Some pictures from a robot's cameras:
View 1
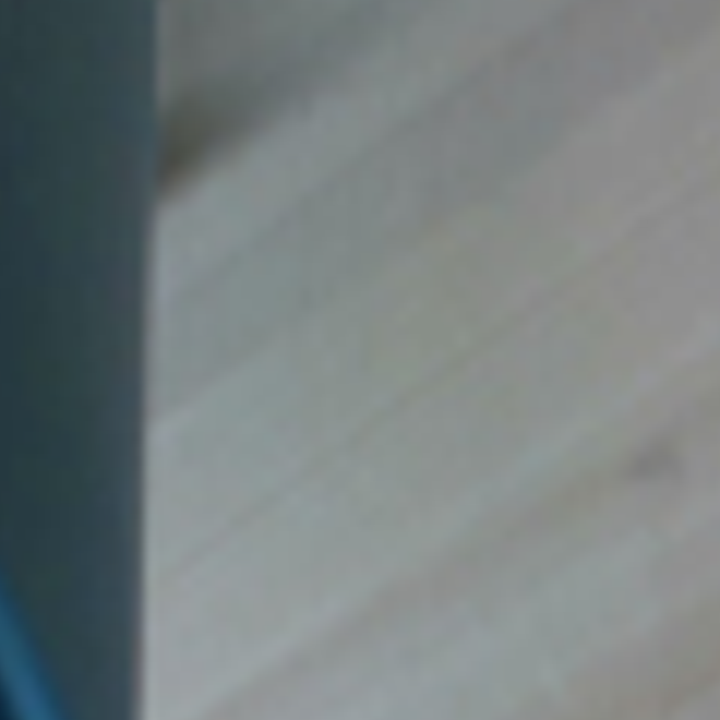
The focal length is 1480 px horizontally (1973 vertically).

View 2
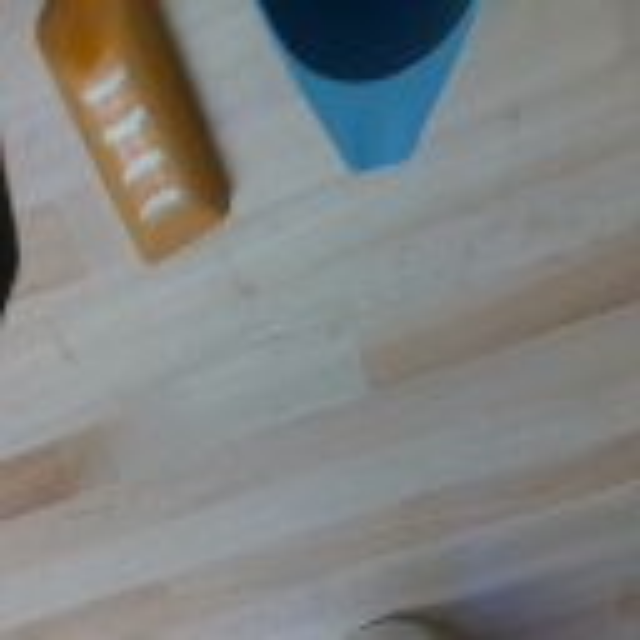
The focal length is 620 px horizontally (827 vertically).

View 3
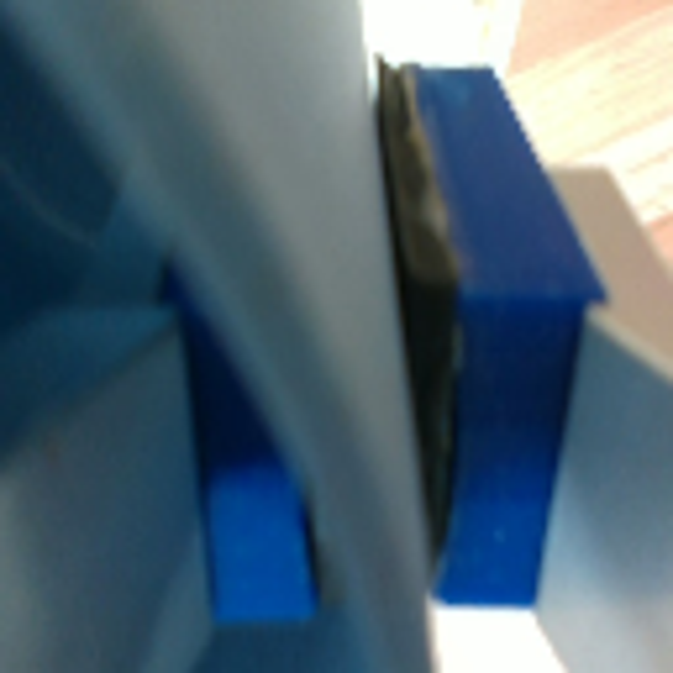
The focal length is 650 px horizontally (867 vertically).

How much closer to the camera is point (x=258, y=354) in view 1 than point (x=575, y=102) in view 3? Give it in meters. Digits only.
0.103
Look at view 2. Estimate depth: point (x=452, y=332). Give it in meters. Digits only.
0.354
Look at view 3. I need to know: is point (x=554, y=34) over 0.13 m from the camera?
Yes
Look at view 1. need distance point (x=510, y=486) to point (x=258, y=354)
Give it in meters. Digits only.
0.036
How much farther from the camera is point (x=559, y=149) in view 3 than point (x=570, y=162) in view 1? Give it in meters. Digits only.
0.118
